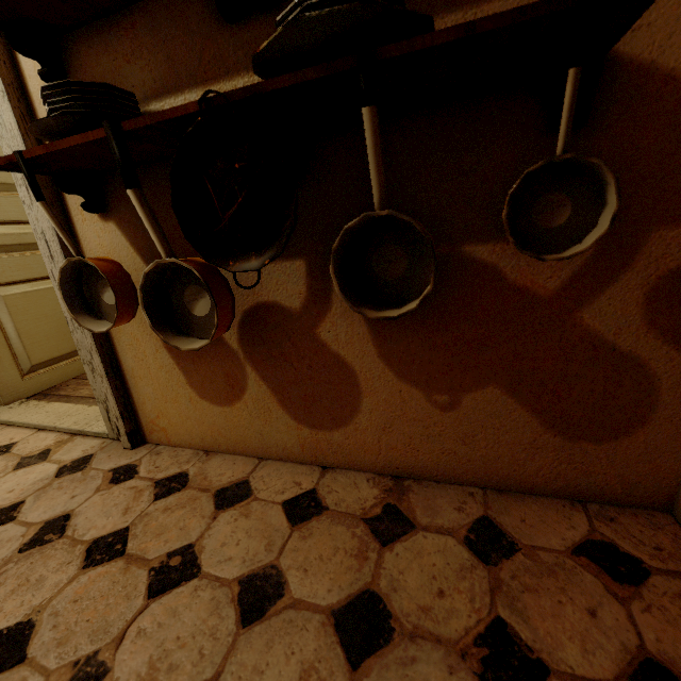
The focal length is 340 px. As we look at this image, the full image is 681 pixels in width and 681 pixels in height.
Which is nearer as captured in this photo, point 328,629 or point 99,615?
point 328,629

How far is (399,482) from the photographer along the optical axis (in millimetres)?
1191

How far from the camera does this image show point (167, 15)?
37.4 inches

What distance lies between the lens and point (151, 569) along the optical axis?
0.97 metres

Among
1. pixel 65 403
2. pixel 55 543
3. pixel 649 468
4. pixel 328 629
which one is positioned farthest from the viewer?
pixel 65 403

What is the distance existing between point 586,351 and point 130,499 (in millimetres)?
1575

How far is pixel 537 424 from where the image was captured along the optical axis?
1.00 meters

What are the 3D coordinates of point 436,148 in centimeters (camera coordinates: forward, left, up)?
(85, -24, 48)

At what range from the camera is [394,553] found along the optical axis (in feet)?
3.08

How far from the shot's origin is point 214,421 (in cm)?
143

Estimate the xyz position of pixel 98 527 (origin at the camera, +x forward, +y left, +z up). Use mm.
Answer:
(1148, 816, -630)

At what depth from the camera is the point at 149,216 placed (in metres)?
0.87

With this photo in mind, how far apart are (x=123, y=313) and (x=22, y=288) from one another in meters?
1.82

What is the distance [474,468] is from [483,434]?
0.14 metres

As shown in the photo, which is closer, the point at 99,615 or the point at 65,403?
the point at 99,615

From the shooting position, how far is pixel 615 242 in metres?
0.80

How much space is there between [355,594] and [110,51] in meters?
1.69

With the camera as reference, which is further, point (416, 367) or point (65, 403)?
point (65, 403)

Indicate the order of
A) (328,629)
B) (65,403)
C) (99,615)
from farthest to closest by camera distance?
(65,403) → (99,615) → (328,629)

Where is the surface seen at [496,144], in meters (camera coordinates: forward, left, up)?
(0.81, -0.37, 0.47)

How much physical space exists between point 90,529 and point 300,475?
2.34 feet

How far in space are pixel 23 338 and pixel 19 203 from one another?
880mm

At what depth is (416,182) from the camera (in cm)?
89
